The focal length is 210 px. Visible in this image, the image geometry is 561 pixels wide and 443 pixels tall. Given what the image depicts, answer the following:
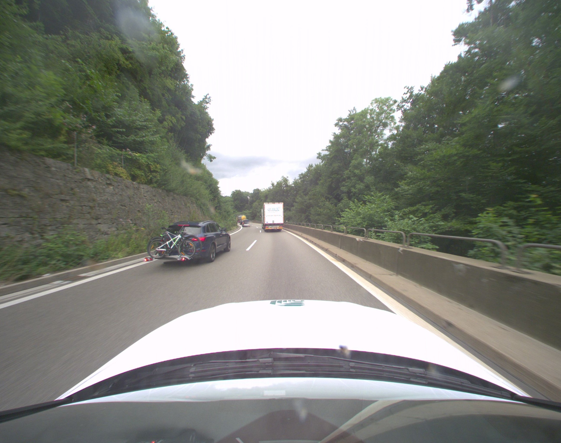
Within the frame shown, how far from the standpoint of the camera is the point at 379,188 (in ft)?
91.2

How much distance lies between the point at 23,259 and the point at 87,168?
18.4 ft

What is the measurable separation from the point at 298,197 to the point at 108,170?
59348mm

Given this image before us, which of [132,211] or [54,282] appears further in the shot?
[132,211]

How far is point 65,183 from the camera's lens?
7.82 m

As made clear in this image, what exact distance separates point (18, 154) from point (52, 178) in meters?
1.04

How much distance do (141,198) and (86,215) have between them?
393 cm

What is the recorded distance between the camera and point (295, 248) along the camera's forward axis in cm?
1120

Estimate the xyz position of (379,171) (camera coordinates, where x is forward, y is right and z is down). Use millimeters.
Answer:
(31075, 14085, -7119)

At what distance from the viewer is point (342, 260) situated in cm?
773

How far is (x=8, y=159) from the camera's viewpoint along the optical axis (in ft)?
20.6

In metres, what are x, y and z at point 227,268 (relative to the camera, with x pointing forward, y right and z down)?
(6.87, -1.88, 1.55)

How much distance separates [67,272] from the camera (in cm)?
605

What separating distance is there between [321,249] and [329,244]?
1272mm

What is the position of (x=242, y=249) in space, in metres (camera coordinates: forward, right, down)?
(11.51, -2.28, 1.58)

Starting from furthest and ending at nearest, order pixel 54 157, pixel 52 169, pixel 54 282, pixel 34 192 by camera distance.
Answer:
pixel 54 157 → pixel 52 169 → pixel 34 192 → pixel 54 282

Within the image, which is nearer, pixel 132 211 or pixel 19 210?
pixel 19 210

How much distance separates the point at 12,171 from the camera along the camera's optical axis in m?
6.29

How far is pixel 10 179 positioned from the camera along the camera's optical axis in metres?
6.15

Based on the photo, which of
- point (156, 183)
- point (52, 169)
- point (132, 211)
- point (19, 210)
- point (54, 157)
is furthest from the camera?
point (156, 183)

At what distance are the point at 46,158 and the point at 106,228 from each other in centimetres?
310

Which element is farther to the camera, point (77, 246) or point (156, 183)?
point (156, 183)

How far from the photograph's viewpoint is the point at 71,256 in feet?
22.3
